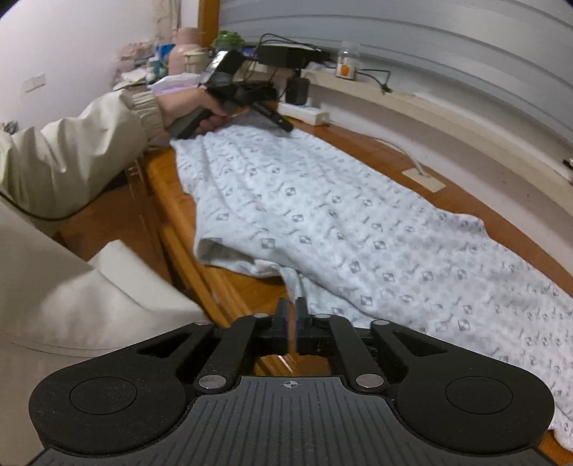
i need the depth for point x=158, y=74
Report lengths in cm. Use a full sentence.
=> In this image, the depth of point x=158, y=74 is roughly 91.0cm.
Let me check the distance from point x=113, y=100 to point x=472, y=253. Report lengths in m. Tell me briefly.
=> Straight-line distance, point x=113, y=100 to point x=472, y=253: 0.528m.
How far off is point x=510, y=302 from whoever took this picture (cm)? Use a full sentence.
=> The distance between the lens and point x=510, y=302 is 20.6cm.
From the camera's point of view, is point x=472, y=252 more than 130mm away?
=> Yes.
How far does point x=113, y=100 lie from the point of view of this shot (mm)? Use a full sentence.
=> The distance between the lens and point x=113, y=100 is 294mm.
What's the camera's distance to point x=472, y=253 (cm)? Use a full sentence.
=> From where the picture was taken, point x=472, y=253 is about 25.6cm away.
